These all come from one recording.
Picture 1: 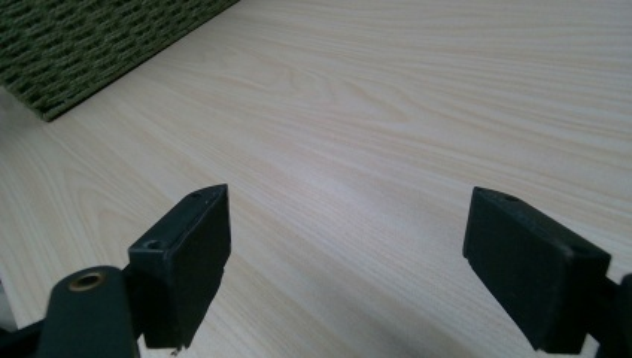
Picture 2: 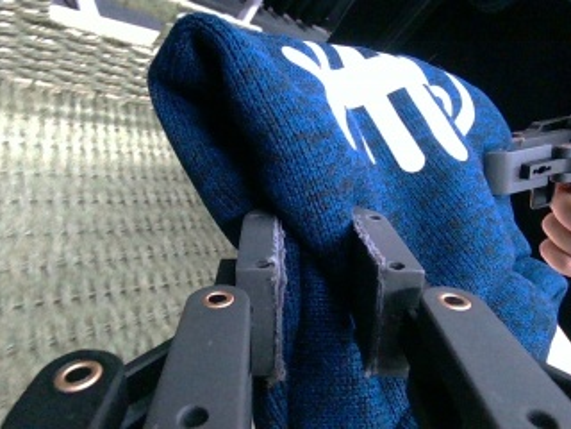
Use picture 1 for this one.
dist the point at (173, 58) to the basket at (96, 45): 77 mm
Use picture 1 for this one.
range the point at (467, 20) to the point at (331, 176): 188 mm
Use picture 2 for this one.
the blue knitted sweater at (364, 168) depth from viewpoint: 120 mm
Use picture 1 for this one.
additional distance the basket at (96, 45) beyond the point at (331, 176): 145 mm
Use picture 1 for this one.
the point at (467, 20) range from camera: 267 mm
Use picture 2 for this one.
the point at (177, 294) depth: 293 mm
